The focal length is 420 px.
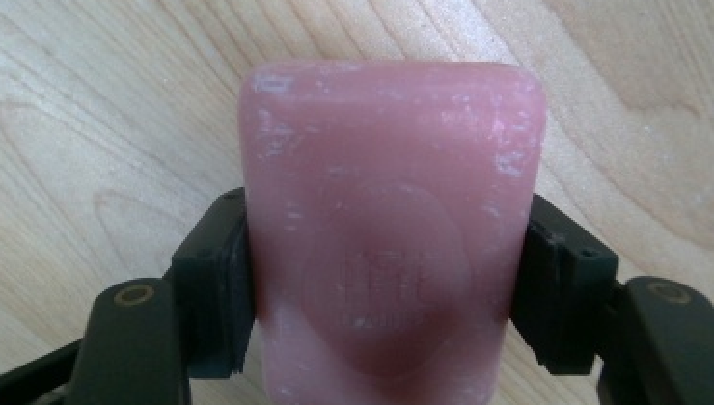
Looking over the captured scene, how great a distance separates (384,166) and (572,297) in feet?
0.12

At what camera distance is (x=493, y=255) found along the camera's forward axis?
6.7cm

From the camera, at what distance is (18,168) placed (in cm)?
10.1

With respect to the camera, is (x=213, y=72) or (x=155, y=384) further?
(x=213, y=72)

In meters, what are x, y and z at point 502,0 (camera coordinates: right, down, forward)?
(0.031, -0.043, 0.089)

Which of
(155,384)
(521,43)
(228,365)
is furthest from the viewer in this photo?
(521,43)

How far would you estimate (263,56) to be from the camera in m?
0.09

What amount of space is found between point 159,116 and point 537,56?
0.284 feet

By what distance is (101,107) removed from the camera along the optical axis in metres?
0.10

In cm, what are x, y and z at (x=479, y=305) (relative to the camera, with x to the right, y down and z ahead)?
(2.0, 1.7, 7.0)

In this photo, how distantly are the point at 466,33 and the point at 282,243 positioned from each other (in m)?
0.06

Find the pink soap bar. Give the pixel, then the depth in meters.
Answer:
(388, 242), 0.065 meters

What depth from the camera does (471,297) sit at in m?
0.07

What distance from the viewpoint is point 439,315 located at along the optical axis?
70mm

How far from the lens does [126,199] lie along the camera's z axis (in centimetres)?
10.3

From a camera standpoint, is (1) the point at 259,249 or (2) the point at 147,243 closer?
(1) the point at 259,249

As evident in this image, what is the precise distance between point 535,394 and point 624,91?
89 millimetres

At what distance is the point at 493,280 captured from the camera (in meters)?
0.07
